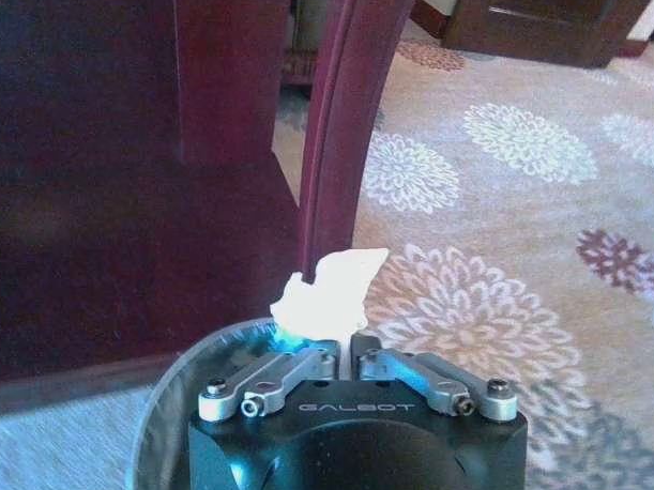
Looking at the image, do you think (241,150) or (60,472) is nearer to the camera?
(60,472)

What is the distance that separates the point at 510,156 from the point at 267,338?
1.082 meters

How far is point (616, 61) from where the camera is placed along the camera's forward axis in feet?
6.946

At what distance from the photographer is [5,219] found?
2.104 ft

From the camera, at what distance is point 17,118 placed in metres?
0.653

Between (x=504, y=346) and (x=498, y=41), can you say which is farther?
(x=498, y=41)

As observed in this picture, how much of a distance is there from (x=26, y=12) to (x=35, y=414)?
54.6 cm

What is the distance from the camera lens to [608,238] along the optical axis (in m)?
1.048

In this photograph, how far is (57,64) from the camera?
62.8cm

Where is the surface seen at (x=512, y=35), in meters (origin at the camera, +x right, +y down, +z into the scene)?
(0.784, -0.888, 1.775)

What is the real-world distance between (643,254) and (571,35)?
125.3 centimetres

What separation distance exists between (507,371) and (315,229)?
0.444 m

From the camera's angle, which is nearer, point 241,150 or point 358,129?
point 358,129

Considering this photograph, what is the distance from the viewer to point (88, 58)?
0.638 metres

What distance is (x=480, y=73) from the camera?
64.87 inches

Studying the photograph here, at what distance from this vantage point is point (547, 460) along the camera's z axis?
0.621 meters

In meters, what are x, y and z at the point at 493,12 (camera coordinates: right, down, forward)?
(0.679, -0.948, 1.704)
